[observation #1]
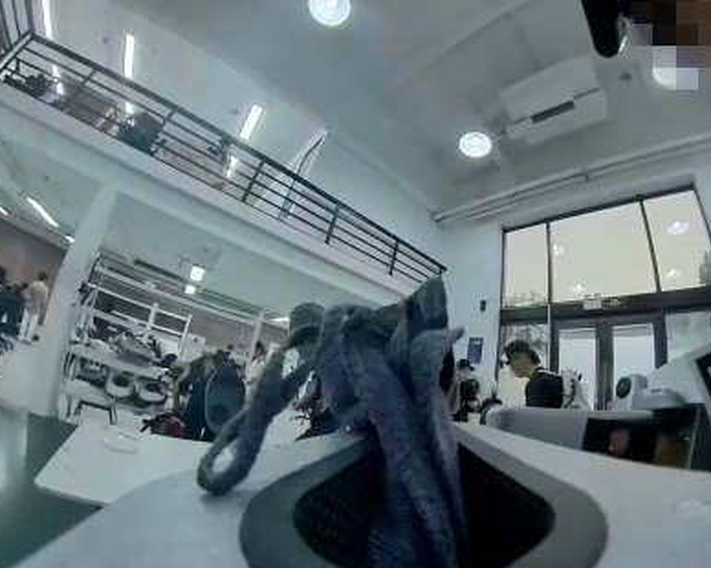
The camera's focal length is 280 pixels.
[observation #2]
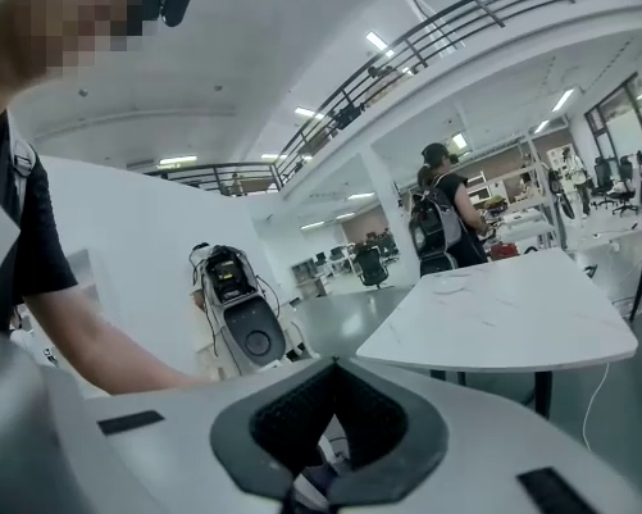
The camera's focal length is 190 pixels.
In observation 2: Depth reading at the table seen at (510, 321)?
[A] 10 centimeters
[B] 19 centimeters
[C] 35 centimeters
[C] 35 centimeters
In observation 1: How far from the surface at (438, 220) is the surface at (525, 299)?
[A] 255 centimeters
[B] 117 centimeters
[A] 255 centimeters
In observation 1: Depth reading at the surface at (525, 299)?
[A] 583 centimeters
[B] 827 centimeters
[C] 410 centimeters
[C] 410 centimeters
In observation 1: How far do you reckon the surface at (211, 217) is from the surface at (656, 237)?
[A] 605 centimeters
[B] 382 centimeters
[A] 605 centimeters
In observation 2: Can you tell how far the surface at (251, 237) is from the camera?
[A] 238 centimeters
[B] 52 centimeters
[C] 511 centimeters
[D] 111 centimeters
[A] 238 centimeters
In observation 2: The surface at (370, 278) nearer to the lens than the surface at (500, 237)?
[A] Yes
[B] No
[B] No
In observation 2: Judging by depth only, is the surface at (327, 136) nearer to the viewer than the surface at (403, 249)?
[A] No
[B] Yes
[A] No
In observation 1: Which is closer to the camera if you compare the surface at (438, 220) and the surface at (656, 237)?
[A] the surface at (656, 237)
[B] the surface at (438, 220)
[A] the surface at (656, 237)
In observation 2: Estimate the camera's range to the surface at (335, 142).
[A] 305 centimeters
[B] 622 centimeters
[A] 305 centimeters
